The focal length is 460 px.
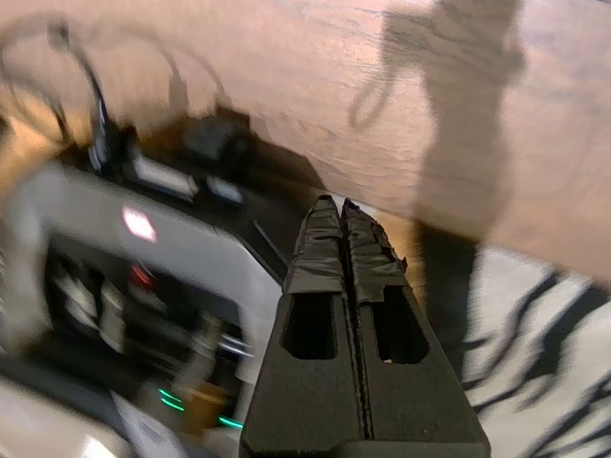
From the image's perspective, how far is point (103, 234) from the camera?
517mm

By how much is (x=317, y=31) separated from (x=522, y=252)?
0.404 metres

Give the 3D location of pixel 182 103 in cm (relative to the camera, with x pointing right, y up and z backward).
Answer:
(-18.2, 18.5, -69.2)

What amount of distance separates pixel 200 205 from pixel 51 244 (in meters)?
0.210

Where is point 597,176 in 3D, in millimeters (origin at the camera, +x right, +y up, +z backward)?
(351, 63, -566)

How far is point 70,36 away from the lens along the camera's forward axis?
0.680m

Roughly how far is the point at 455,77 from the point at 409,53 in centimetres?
6.0

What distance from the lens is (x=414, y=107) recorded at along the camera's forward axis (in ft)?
1.916

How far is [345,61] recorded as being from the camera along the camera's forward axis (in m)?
0.578

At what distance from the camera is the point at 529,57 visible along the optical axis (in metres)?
0.513

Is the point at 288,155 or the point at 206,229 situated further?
the point at 288,155

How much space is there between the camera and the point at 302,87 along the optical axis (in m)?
0.617

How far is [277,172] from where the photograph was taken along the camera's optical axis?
710 millimetres

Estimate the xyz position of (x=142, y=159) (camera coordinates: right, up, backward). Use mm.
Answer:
(-181, 77, -516)

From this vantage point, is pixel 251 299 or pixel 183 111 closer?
pixel 251 299

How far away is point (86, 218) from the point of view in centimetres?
51.3

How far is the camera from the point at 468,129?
1.901 ft

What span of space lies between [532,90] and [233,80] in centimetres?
37.7

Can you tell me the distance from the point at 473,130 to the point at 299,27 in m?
0.248

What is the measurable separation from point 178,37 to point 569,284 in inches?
25.17

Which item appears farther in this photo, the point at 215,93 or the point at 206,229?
the point at 215,93
